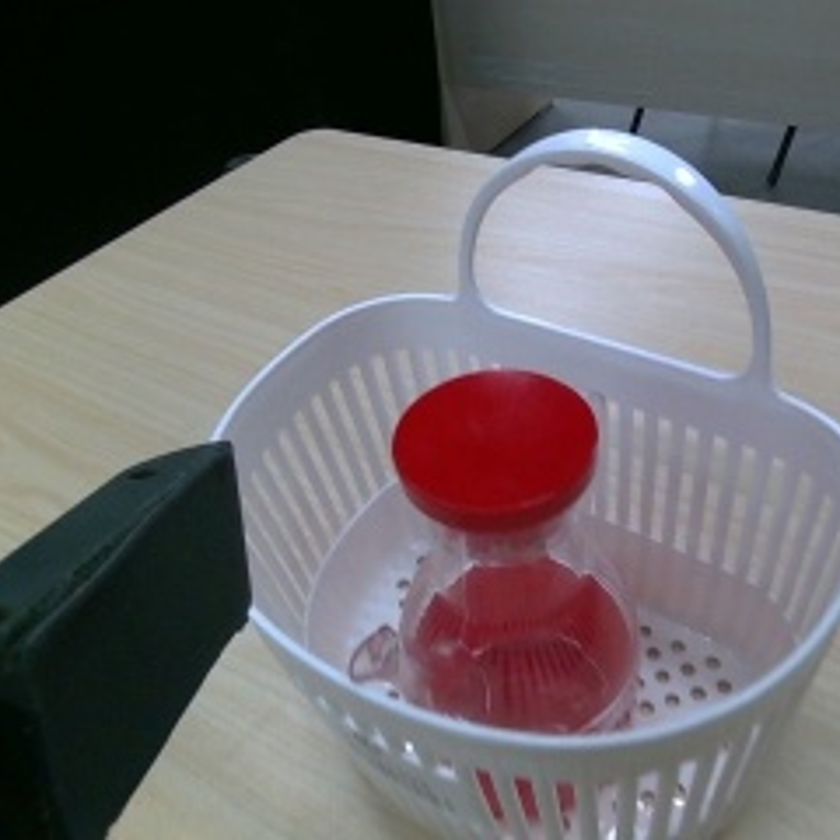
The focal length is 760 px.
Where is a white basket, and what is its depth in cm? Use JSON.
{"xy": [733, 505], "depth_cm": 21.5}
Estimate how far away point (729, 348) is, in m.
0.361
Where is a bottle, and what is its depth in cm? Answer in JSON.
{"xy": [516, 631], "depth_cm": 16.4}
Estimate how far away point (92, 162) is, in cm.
97.4
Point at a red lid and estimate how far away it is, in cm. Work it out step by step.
Pixel: (495, 432)
Opposite edges: (393, 451), (593, 451)
Span in pixels = 593 - 393 = 200 px
Physical span: about 4.0 cm
Distance = focal length * physical span / span in pixels = 760 * 4.0 / 200 = 15.2 cm
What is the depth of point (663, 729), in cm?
12.8
